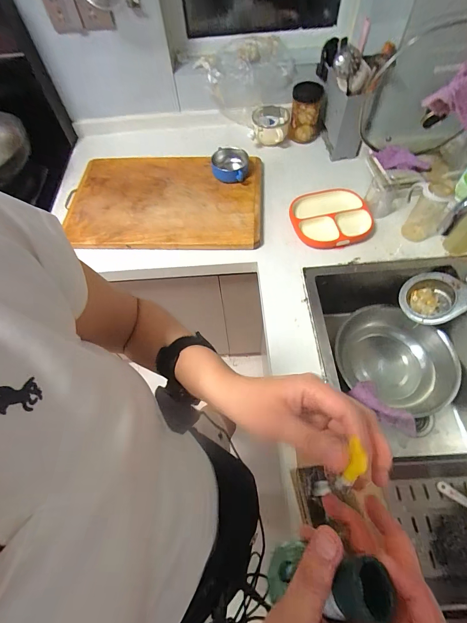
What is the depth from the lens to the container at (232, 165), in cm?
89.6
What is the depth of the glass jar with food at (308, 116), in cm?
97.6
